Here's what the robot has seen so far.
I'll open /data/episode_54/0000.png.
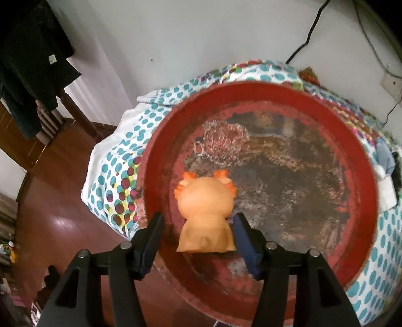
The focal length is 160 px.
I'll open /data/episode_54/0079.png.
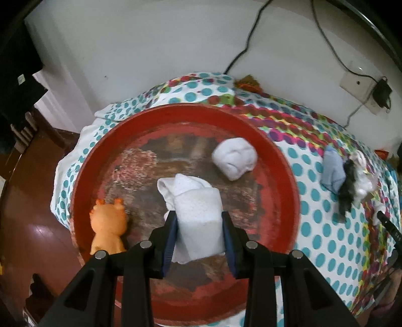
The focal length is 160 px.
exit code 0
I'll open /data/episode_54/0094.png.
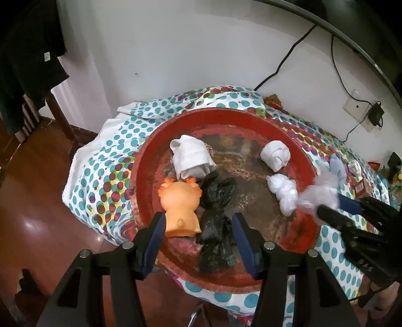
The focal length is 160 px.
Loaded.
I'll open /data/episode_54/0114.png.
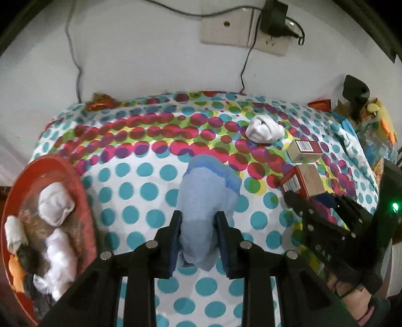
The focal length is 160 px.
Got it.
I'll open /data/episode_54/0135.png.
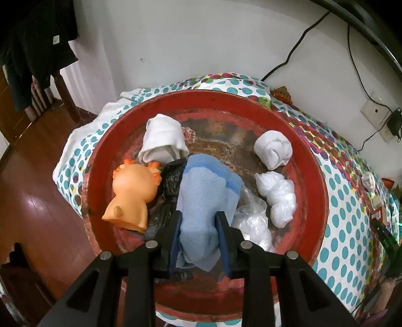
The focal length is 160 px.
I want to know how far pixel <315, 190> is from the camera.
17.9 centimeters
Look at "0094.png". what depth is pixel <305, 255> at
6.4 centimeters
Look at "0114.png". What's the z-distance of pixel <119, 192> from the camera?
19.1 centimeters
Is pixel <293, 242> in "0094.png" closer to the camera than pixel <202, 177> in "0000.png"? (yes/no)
no
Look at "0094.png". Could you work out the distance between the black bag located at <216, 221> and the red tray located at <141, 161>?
13.6 centimeters
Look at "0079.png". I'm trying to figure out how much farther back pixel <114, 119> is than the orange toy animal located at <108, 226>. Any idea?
31.7 centimeters
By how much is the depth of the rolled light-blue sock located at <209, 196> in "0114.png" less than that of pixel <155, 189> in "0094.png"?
12.2 centimeters
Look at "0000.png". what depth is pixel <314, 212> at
14.3 centimeters
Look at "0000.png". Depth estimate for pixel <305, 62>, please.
23.9 centimeters
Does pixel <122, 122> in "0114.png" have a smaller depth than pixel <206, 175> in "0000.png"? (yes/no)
no
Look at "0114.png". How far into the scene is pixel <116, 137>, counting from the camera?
23.5 centimeters
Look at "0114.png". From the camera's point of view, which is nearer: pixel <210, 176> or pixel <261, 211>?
pixel <210, 176>
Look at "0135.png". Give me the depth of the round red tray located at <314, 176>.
18.6 centimeters
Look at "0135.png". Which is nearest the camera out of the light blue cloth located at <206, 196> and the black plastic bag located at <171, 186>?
the light blue cloth
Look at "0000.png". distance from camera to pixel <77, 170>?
100.4 centimeters
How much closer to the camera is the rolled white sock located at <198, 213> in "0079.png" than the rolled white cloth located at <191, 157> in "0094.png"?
10.5 centimeters
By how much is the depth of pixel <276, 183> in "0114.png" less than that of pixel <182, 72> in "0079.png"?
15.8 centimeters
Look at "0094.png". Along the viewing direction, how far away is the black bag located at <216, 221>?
18.5 centimeters
